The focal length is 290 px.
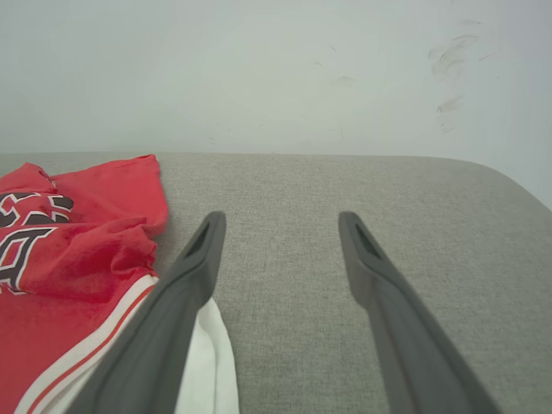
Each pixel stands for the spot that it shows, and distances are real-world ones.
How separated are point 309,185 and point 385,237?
0.356 feet

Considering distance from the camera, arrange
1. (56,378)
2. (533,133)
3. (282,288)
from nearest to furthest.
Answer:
(56,378), (282,288), (533,133)

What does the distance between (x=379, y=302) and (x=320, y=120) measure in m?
0.56

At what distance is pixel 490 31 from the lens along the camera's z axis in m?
0.48

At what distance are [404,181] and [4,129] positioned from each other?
83.9cm

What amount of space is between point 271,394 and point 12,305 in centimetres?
19.0

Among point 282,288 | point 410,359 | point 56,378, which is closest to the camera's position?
point 410,359

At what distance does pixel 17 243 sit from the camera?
0.19 m

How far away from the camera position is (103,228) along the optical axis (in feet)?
0.64

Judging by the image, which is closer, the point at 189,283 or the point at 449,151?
the point at 189,283

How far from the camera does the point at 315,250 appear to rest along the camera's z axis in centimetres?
24.4

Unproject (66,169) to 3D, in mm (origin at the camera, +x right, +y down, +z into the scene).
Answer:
(-279, -50, 377)

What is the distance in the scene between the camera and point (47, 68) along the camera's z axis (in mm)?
552

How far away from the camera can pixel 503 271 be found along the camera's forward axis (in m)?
0.23

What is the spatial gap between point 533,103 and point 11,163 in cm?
92.3

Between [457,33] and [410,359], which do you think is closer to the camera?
[410,359]

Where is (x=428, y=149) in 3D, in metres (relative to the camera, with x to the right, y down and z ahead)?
(0.331, -0.125, 0.609)

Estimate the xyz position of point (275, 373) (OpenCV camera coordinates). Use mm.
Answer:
(0, 98, 167)

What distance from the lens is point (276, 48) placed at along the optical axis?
51.6 cm

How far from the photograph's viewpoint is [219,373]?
0.16m

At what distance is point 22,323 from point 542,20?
0.80 m

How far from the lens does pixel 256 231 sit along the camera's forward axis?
26.1 centimetres

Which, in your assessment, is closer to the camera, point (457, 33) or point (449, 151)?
point (457, 33)
